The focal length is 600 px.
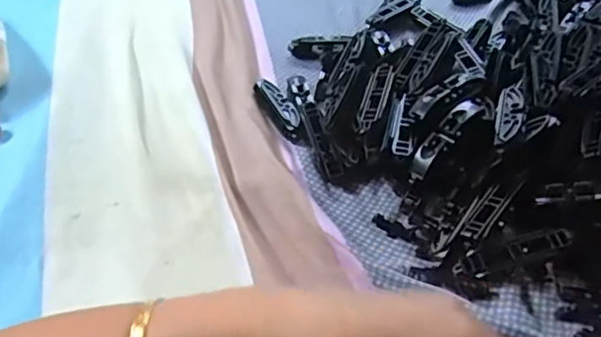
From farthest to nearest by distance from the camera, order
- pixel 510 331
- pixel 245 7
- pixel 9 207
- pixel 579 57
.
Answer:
pixel 245 7, pixel 579 57, pixel 9 207, pixel 510 331

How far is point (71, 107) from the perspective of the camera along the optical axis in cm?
54.7

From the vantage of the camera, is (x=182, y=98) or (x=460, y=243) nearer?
(x=460, y=243)

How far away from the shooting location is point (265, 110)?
0.54 meters

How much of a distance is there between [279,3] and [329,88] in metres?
0.18

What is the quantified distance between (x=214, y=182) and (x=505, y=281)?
0.740ft

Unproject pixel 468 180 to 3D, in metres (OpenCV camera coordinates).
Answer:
(0.128, 0.009, 0.461)

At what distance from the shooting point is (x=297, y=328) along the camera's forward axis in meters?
0.25

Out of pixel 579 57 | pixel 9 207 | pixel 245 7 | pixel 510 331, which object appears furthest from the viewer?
pixel 245 7

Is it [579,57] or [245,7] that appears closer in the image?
[579,57]

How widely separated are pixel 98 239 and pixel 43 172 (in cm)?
9.4

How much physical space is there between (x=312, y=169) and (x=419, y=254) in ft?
0.37

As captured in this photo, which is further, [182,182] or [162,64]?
[162,64]

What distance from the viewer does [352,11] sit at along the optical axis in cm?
67.5

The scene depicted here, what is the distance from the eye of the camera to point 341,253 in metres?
0.43

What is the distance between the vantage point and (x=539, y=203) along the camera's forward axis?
0.45 metres

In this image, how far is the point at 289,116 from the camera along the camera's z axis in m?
0.52

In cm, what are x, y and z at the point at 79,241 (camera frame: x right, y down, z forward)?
(-16.3, 5.4, 43.8)

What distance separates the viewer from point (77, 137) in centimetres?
51.9

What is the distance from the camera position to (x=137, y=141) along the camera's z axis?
51.6 centimetres

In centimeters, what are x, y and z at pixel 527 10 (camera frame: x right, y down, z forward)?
(25.1, -17.5, 66.8)

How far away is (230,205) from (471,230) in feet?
0.58

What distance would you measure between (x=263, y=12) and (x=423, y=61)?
225 mm
